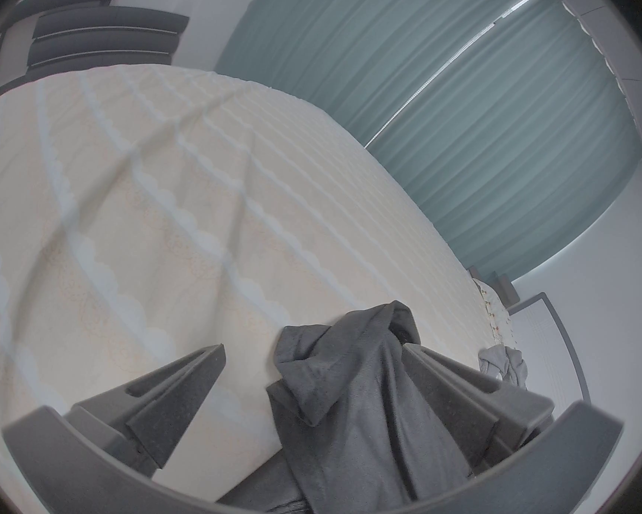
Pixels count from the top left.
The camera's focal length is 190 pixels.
What's the distance from my viewpoint to the spot at (x=228, y=173) (meters)? Format: JSON
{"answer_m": 0.192}

If I'm looking through this camera, how far away is the spot at (x=430, y=106) (meters)? Format: JSON
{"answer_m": 0.963}

Find the distance between the spot at (x=292, y=93) and the camera. (in meters) Format: JSON
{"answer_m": 1.208}

What's the camera's distance to the spot at (x=258, y=233) (meters)? Format: JSON
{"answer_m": 0.178}

What distance is the spot at (x=459, y=206) from the camera at (meters)? Format: JSON
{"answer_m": 1.219}

what is distance of the spot at (x=204, y=371) to the camera
(in meters) Format: JSON
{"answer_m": 0.071}

How far away does the spot at (x=348, y=89) sit from the point where this was shot (meters)? Format: JSON
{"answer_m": 1.080}

